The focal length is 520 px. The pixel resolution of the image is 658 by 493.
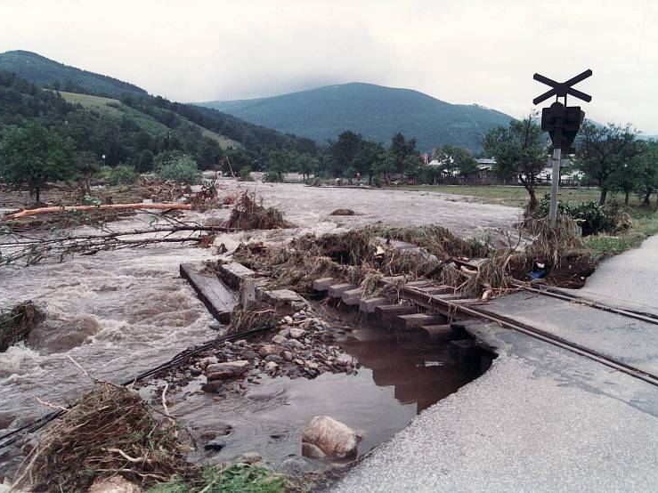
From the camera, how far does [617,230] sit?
14.4 metres

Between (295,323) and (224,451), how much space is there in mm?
3095

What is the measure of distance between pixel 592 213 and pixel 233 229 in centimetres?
1039

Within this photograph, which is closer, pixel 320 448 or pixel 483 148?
pixel 320 448

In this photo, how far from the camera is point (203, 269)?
1047 cm

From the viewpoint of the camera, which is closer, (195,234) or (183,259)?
(183,259)

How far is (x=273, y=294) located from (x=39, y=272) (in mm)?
6446

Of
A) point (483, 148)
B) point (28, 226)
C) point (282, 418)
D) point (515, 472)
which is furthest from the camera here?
point (483, 148)

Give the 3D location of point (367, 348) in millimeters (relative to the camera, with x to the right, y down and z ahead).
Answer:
(474, 1263, 6426)

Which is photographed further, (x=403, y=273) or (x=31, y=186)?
(x=31, y=186)

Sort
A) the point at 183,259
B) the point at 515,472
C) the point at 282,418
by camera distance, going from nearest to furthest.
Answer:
1. the point at 515,472
2. the point at 282,418
3. the point at 183,259

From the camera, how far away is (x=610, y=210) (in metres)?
15.8

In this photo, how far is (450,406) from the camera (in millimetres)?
4051

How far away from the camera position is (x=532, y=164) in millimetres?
23679

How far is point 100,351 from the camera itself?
21.4 ft

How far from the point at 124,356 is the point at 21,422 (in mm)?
1746

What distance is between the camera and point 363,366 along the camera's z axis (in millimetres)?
5833

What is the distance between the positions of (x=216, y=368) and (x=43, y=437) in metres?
2.15

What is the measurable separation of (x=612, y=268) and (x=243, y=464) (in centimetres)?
751

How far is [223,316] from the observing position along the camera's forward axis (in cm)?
753

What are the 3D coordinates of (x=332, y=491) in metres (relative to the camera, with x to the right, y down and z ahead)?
(0.02, 1.42, 3.01)

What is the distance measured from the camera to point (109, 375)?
569cm

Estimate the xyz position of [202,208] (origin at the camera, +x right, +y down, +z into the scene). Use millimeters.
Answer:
(-5609, -1677, 23075)
